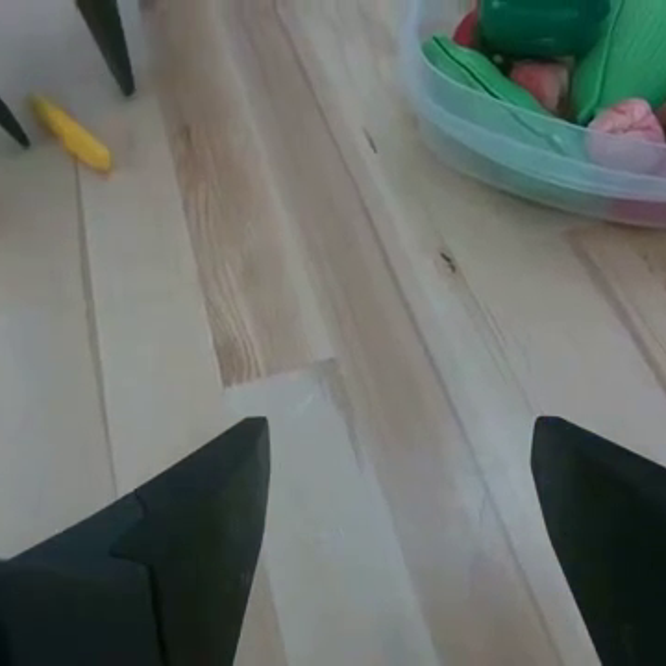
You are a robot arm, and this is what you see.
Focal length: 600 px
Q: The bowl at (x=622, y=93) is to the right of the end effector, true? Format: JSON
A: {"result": true}
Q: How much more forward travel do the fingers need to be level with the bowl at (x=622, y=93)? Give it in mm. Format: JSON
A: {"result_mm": 171}
